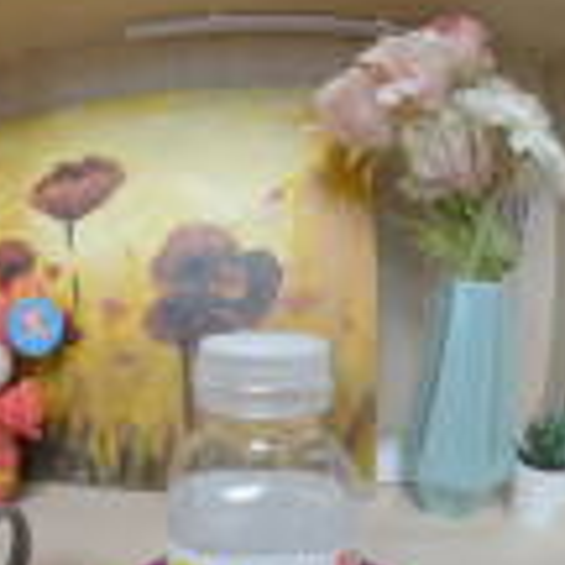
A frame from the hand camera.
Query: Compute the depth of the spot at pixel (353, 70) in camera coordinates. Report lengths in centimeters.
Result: 32.0
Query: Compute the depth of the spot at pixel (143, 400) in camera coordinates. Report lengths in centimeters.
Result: 38.8
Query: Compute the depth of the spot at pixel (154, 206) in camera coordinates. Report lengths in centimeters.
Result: 42.1
